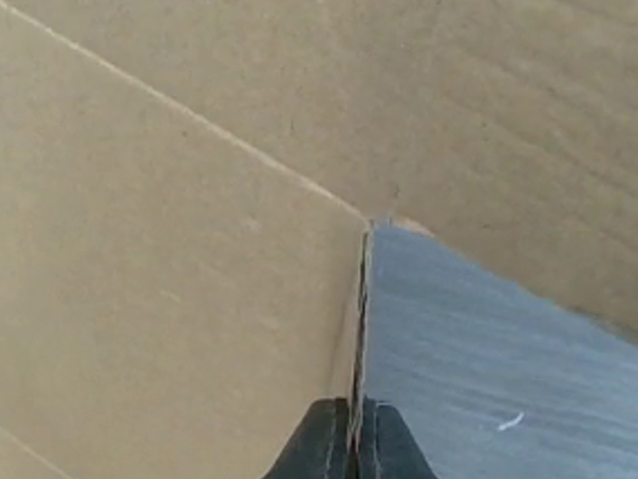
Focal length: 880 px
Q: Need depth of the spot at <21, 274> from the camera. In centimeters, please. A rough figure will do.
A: Estimated at 23 centimeters.
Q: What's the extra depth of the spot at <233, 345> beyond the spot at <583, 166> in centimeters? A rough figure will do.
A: Around 8 centimeters deeper.
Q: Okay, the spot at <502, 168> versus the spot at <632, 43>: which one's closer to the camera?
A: The spot at <632, 43>, by the look of it.
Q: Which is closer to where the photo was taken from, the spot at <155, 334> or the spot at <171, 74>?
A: The spot at <171, 74> is the nearer one.
